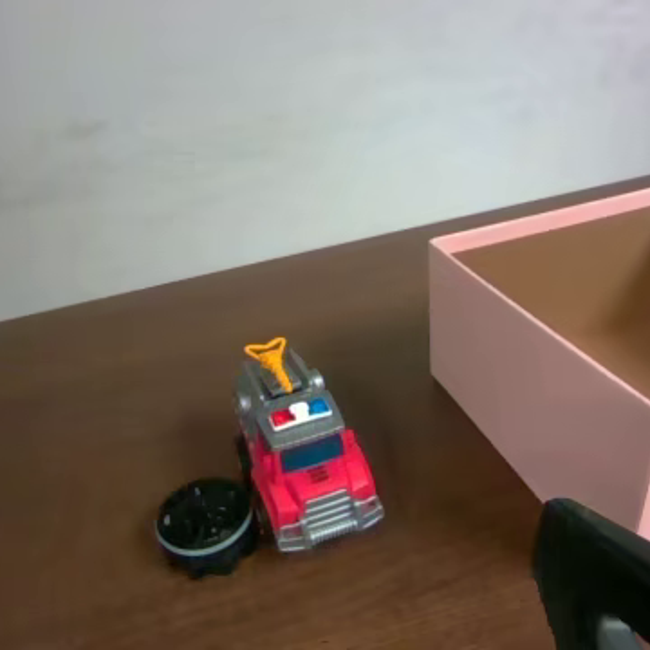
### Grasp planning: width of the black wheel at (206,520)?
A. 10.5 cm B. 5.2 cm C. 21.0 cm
B. 5.2 cm

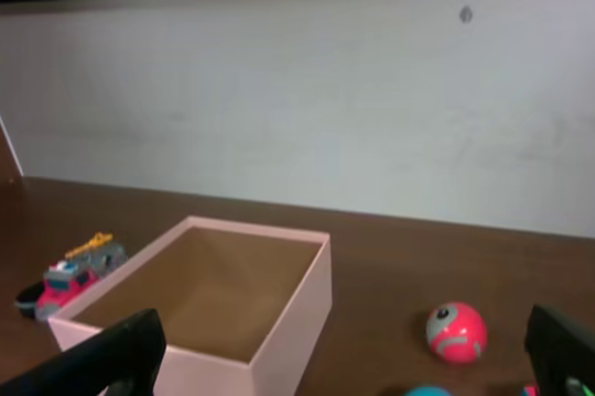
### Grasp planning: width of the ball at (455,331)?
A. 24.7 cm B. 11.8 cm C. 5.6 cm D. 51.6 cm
C. 5.6 cm

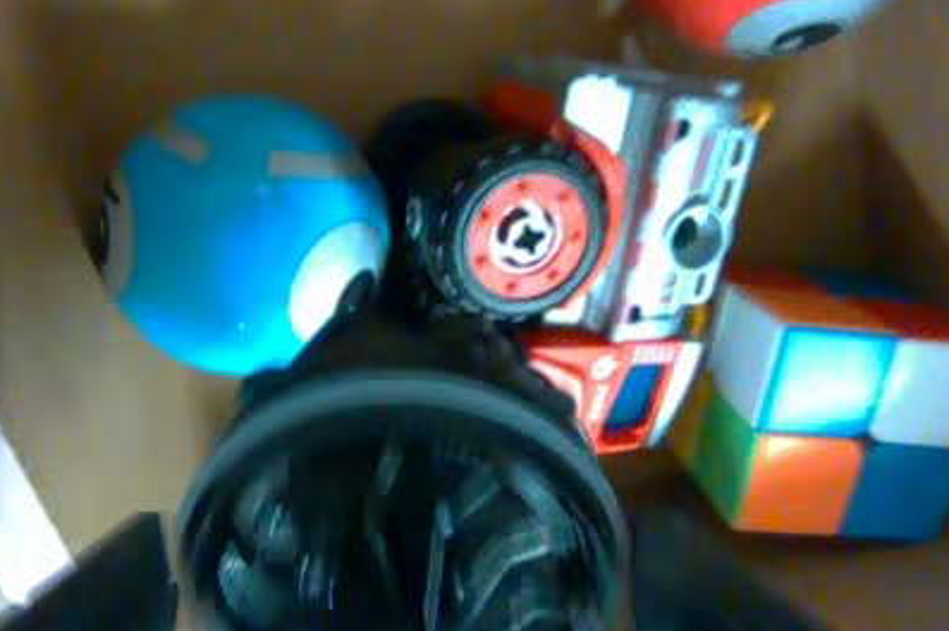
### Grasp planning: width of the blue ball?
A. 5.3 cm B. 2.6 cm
A. 5.3 cm

